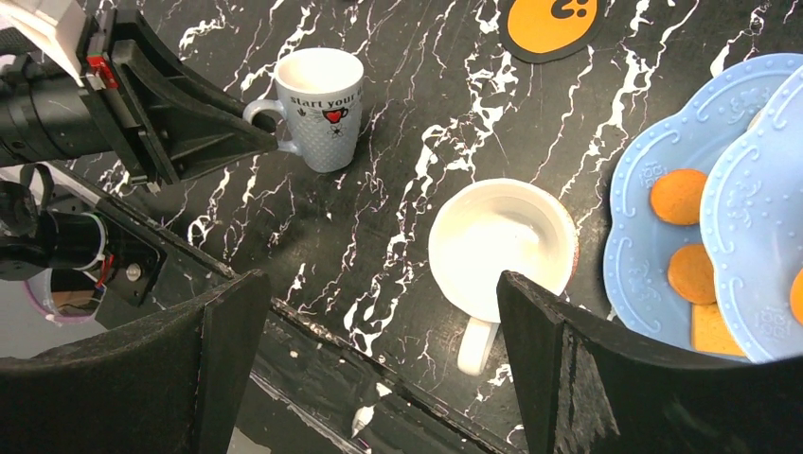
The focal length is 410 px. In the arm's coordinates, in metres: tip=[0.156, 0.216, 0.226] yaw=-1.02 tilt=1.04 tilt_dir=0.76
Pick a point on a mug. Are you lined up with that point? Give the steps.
Mug: at (316, 73)
Where the gripper would land if lowered straight down: (447, 281)
Offset right in the picture ≈ -0.103 m
Offset up in the picture ≈ 0.163 m
Picture right, in the arm's axes = (cos(yaw), sin(yaw)) = (cos(-1.02), sin(-1.02)) = (0.523, -0.852)
Picture up, in the arm's axes = (-sin(yaw), cos(yaw)) = (0.852, 0.523)
Move = offset right × picture right + offset up × picture up = -0.103 × (0.523, -0.852) + 0.163 × (0.852, 0.523) = (0.085, 0.173) m
Goal = tip + move = (0.156, 0.216) + (0.085, 0.173) = (0.241, 0.389) m
Distance to move = √(0.085² + 0.173²) = 0.193 m
Lined up (within 0.02 m)? 0.193 ≥ 0.02, so no
